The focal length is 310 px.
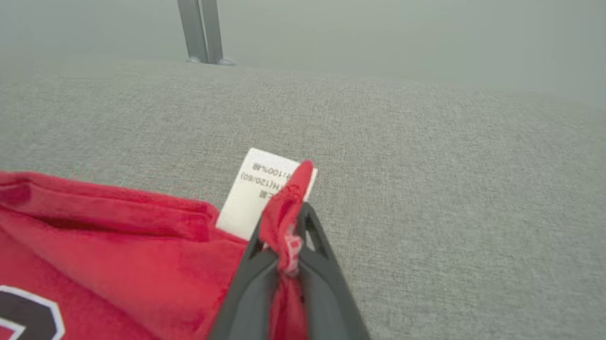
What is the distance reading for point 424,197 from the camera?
204 mm

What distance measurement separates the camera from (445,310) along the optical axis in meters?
0.150

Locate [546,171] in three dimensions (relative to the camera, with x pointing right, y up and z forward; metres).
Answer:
(0.176, -0.001, 0.237)

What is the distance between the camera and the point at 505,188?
218 millimetres

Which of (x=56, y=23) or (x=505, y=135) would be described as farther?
(x=56, y=23)

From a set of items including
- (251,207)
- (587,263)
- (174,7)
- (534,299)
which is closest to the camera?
(251,207)

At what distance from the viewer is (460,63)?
24.96 inches

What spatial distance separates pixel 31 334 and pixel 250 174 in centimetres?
12.0

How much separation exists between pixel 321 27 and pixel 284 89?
0.364 meters

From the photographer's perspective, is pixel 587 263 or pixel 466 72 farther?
pixel 466 72

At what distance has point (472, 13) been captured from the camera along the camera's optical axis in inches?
22.70

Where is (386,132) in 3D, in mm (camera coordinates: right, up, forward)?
(66, 29, 256)

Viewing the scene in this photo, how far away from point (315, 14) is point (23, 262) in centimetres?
58.8

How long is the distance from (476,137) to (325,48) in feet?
1.433

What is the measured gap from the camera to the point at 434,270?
16.5cm

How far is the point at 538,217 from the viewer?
0.201 metres

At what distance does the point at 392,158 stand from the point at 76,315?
0.207m

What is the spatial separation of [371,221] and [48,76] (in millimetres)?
344

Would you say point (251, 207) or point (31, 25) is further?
point (31, 25)

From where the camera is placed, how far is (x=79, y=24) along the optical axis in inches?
24.74

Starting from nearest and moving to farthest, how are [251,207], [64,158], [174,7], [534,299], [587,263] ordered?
[251,207] < [534,299] < [587,263] < [64,158] < [174,7]

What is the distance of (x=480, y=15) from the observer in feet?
1.894

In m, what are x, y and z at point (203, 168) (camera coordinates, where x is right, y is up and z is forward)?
(-0.066, 0.001, 0.205)
